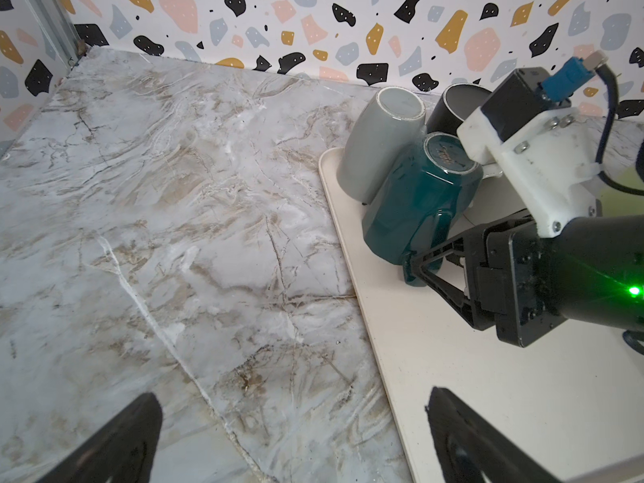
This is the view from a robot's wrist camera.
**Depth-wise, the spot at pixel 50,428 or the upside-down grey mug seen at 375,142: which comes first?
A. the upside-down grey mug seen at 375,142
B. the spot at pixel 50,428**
B

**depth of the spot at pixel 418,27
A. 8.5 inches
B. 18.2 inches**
B

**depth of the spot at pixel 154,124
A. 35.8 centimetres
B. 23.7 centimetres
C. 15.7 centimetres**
A

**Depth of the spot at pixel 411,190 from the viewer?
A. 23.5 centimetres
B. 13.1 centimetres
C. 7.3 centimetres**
A

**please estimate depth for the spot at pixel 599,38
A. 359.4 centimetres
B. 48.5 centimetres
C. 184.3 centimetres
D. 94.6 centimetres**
B

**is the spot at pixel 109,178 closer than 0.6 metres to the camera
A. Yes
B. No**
A

